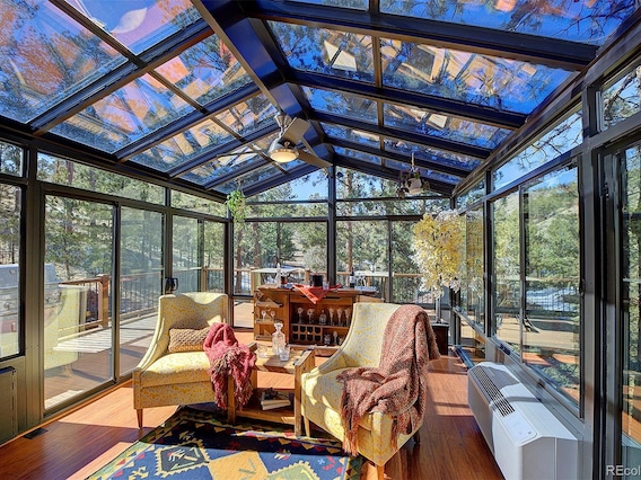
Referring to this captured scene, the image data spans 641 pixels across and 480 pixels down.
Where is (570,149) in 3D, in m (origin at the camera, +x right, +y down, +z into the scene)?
(1.60, -0.58, 2.02)

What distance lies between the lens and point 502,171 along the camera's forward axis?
3266 mm

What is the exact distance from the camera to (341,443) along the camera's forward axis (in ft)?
8.29

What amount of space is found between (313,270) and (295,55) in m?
3.75

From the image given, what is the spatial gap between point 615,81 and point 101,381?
16.3ft

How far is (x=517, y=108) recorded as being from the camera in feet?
8.48

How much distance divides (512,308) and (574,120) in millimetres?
1676

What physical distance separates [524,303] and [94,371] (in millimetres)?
4370

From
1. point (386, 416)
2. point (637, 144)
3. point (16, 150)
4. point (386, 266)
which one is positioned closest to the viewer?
point (637, 144)

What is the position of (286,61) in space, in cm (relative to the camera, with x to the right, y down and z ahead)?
(-31, -163, 285)

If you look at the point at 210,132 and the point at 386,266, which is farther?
the point at 386,266

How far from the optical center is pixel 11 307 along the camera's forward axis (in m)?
2.62

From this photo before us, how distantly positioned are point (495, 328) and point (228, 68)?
12.2ft

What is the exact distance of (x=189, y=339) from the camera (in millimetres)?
3106

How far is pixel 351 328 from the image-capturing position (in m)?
3.11

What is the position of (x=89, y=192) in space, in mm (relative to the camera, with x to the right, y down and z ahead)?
(-2473, -514, 3345)

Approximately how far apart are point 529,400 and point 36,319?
13.3ft

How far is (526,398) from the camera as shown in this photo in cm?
223

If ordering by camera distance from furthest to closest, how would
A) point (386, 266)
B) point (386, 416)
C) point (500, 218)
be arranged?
1. point (386, 266)
2. point (500, 218)
3. point (386, 416)

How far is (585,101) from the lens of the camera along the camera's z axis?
71.6 inches

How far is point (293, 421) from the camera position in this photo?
8.68ft

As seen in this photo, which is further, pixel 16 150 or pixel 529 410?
pixel 16 150

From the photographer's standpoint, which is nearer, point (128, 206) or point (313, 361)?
point (313, 361)
